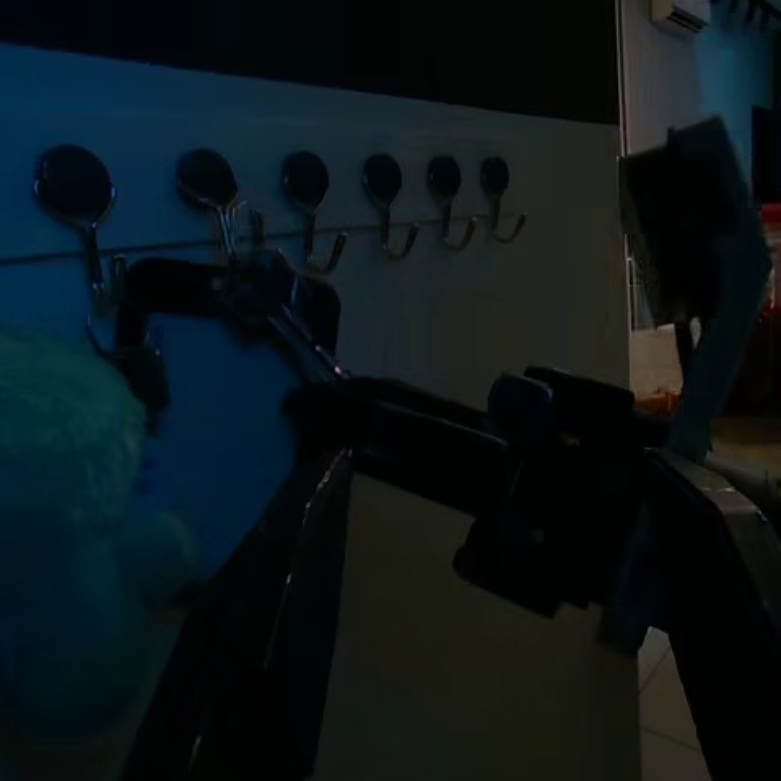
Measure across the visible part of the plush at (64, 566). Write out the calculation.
Physical size ≈ 8.0 cm
Edge pixels: (64, 345), (64, 741)
Apparent size = 741 − 345 = 396 px
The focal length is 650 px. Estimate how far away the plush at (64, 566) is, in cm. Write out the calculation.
Depth = focal length × physical size / apparent size = 650 × 8.0 / 396 = 13.1 cm
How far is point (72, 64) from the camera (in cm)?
16.5
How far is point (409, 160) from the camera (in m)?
0.269
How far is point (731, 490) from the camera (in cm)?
8.8
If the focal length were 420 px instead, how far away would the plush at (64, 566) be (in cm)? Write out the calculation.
Depth = focal length × physical size / apparent size = 420 × 8.0 / 396 = 8.5 cm
